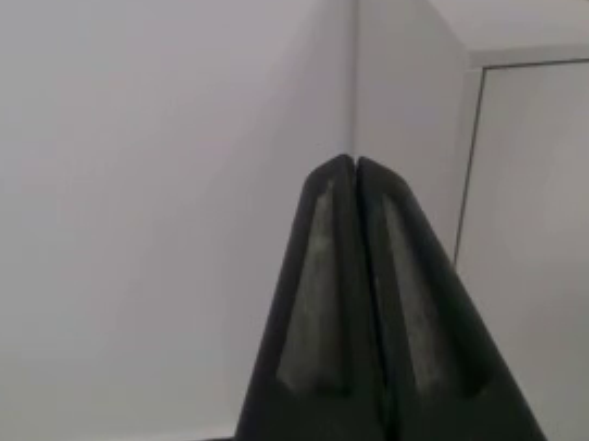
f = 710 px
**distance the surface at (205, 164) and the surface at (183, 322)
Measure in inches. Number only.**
9.0

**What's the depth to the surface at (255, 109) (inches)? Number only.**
26.4

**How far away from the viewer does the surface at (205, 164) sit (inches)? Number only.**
27.6

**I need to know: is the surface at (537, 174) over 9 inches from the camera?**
Yes

